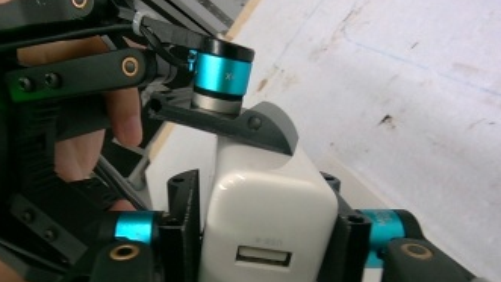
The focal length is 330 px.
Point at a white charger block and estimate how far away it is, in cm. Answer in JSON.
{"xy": [271, 219], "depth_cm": 7.3}
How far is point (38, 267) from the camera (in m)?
0.119
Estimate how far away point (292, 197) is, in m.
0.072
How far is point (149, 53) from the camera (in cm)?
9.1
